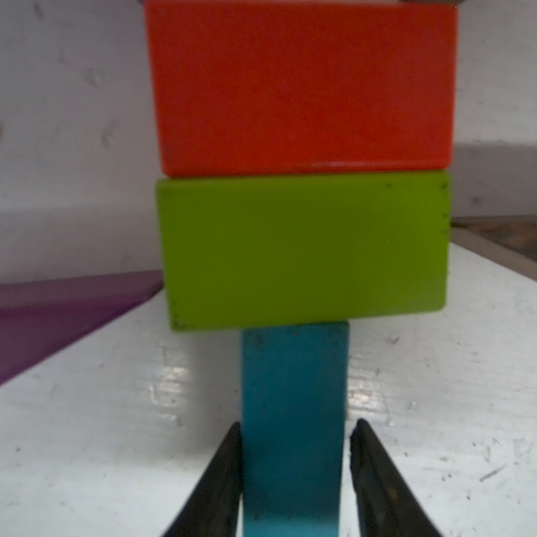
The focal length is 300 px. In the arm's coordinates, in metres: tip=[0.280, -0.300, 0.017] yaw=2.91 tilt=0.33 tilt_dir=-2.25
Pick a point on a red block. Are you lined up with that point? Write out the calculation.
Red block: pixel (294, 88)
Where the gripper would land: (297, 433)
Error right in the picture: about -0.003 m
Error up in the picture: about 0.087 m
Picture right, in the arm's axes = (cos(yaw), sin(yaw)) = (cos(2.91), sin(2.91)) = (-0.973, 0.230)
Picture up, in the arm's axes = (-sin(yaw), cos(yaw)) = (-0.230, -0.973)
Move = error right * picture right + error up * picture up = -0.003 * (-0.973, 0.230) + 0.087 * (-0.230, -0.973) = (-0.017, -0.085) m
New position = tip + move = (0.280, -0.300) + (-0.017, -0.085) = (0.263, -0.385) m
Length of the move = sqrt((-0.017)^2 + (-0.085)^2) = 0.087 m
Lined up (within 0.02 m)? 0.087 >= 0.02, so no
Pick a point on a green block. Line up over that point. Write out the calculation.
Green block: pixel (285, 249)
Where the gripper would land: (297, 433)
Error right in the picture: about -0.006 m
Error up in the picture: about 0.058 m
Picture right, in the arm's axes = (cos(yaw), sin(yaw)) = (cos(2.91), sin(2.91)) = (-0.973, 0.230)
Picture up, in the arm's axes = (-sin(yaw), cos(yaw)) = (-0.230, -0.973)
Move = error right * picture right + error up * picture up = -0.006 * (-0.973, 0.230) + 0.058 * (-0.230, -0.973) = (-0.008, -0.058) m
New position = tip + move = (0.280, -0.300) + (-0.008, -0.058) = (0.272, -0.358) m
Length of the move = sqrt((-0.008)^2 + (-0.058)^2) = 0.059 m
Already lined up (within 0.02 m)? 0.059 >= 0.02, so no
